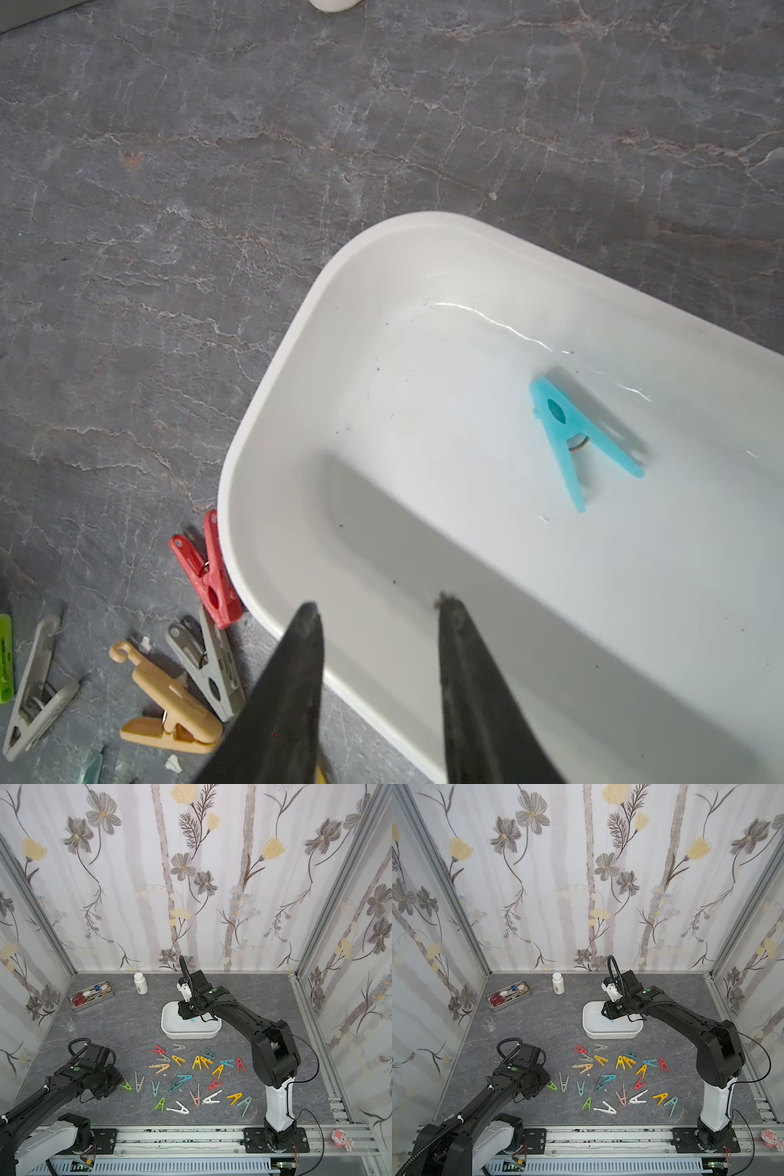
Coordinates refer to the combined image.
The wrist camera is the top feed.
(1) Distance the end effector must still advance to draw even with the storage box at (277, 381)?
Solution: Roughly 0.095 m.
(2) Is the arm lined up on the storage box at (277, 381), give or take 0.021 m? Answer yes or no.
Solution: No
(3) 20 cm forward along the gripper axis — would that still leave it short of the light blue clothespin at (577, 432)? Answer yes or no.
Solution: No
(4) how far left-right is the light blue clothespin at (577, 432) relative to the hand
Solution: Best guess: 0.087 m right.
